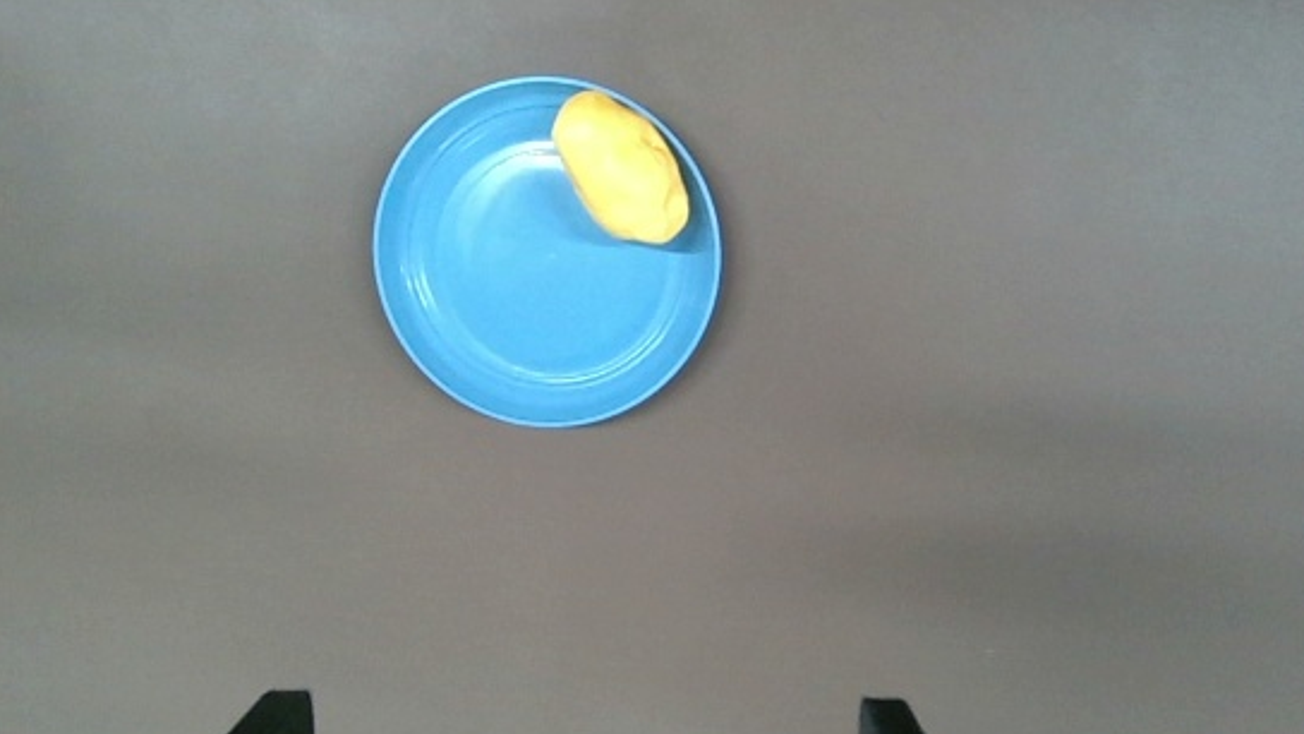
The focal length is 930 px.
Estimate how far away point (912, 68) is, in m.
0.523
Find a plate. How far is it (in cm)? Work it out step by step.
Pixel: (545, 322)
Edges: (546, 77), (546, 425)
Apparent size = 425 - 77 = 348 px
True size: about 20.2 cm
Distance = focal length * true size / apparent size = 930 * 20.2 / 348 = 54.0 cm
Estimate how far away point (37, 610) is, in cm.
61.8
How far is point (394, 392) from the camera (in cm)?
57.6
